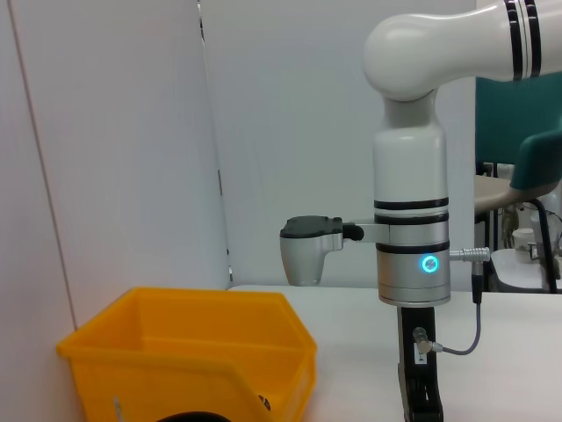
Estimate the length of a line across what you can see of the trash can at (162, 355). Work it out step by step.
True size ≈ 25.3 cm
Edges: (58, 355), (315, 355)
Apparent size = 315 - 58 = 257 px
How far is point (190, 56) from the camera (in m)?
0.778
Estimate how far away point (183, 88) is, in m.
0.755
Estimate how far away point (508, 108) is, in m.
1.631
